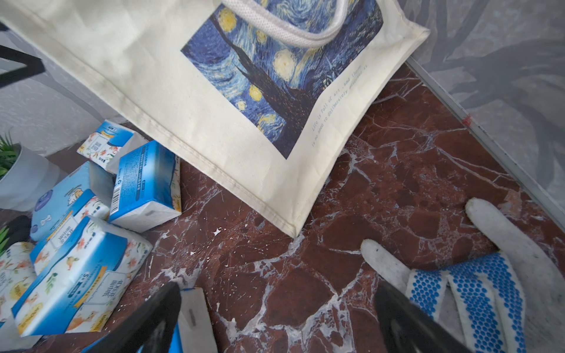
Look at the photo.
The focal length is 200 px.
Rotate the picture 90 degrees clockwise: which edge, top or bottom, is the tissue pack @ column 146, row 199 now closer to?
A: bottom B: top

B

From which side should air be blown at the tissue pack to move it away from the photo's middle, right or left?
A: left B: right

B

